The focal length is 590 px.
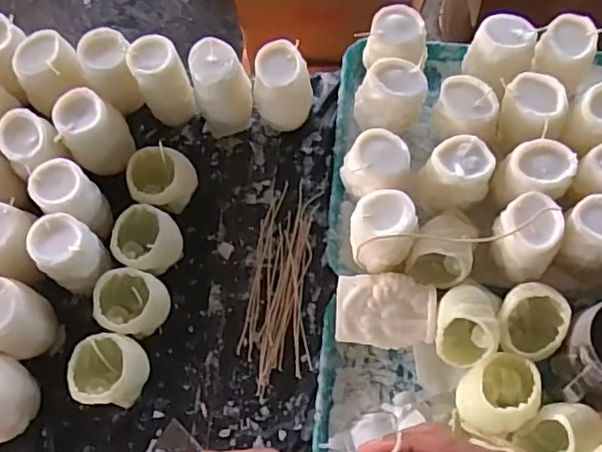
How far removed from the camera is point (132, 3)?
1771mm

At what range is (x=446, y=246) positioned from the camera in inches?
24.28

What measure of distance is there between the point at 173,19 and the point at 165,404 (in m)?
1.479

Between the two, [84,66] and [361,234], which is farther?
[84,66]

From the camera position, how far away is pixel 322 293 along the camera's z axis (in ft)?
2.237

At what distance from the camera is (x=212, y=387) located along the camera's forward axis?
0.645 metres

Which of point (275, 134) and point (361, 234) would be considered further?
point (275, 134)

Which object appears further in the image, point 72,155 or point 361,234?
point 72,155

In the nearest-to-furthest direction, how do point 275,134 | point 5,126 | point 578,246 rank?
1. point 578,246
2. point 5,126
3. point 275,134

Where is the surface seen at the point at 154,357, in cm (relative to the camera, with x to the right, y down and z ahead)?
(-16.4, 14.7, 65.6)

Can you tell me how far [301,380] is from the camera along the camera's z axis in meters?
0.645

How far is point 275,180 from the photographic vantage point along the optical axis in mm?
743

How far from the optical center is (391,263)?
0.639 meters

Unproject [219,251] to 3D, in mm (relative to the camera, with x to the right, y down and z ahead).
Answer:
(-99, 31, 710)

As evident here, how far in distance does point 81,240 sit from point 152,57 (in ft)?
0.759

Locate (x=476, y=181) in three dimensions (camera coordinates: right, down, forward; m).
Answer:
(0.188, -0.047, 0.628)

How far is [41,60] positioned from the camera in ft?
2.280

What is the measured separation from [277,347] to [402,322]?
0.476 ft

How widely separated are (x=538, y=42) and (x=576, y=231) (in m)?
0.253

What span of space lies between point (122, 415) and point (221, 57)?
417 millimetres

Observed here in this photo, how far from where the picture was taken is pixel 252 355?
65.8 centimetres

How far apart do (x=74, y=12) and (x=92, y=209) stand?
1319mm

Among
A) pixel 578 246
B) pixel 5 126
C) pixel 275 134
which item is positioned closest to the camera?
pixel 578 246
